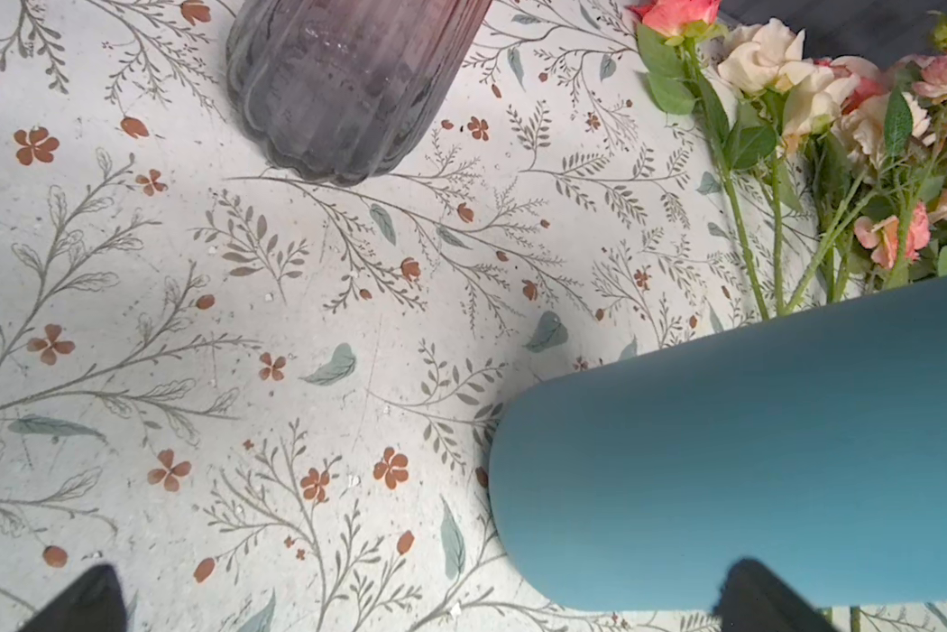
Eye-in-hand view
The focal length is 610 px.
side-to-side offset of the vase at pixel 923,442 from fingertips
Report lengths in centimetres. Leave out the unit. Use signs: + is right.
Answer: +12.1
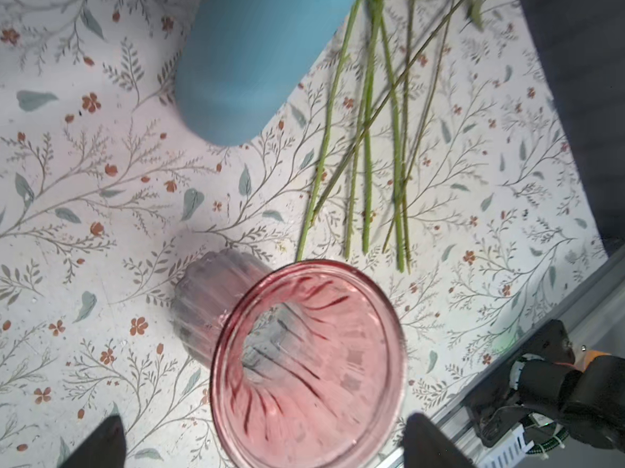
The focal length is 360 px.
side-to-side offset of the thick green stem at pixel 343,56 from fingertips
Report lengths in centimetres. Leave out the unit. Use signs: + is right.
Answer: +9.1
